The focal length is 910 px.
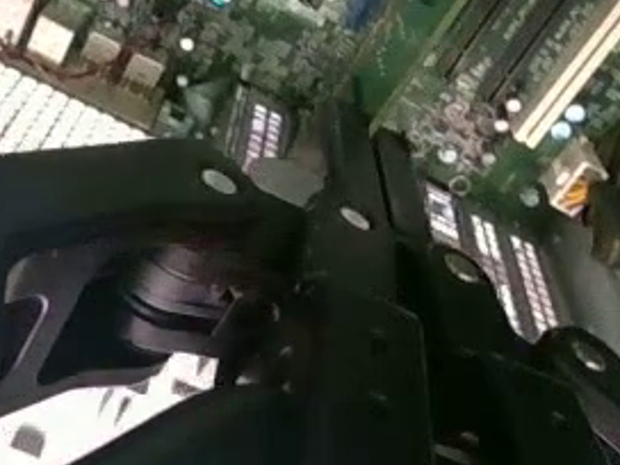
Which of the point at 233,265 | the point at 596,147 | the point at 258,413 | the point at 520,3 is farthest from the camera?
the point at 596,147

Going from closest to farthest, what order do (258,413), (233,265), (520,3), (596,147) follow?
(258,413) < (233,265) < (520,3) < (596,147)

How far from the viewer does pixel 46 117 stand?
312 millimetres

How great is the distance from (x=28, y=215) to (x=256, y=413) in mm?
31

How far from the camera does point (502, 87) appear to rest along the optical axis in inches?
13.94

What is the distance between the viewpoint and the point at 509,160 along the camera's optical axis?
381 mm

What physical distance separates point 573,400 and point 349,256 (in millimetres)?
33

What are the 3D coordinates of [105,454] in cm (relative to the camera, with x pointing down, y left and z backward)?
(1.9, 1.7, -7.6)

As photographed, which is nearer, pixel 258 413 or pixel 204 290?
pixel 258 413

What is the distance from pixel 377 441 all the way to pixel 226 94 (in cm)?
29.7

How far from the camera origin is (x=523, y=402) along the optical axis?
9.9 centimetres

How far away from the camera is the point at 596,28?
0.335 m

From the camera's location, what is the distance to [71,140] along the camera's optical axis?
310 millimetres

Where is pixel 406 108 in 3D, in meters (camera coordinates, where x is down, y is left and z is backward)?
(-0.051, -0.039, -0.369)

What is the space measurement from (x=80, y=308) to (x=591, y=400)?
65 mm

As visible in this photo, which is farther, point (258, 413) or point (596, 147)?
point (596, 147)

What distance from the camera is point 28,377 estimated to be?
0.098m

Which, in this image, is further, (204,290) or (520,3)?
(520,3)

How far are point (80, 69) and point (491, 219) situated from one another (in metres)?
0.180

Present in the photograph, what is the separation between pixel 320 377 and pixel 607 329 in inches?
10.43

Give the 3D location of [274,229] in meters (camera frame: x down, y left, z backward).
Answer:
(-0.001, 0.005, -0.120)

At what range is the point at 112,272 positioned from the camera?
111mm

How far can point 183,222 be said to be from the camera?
0.107 metres
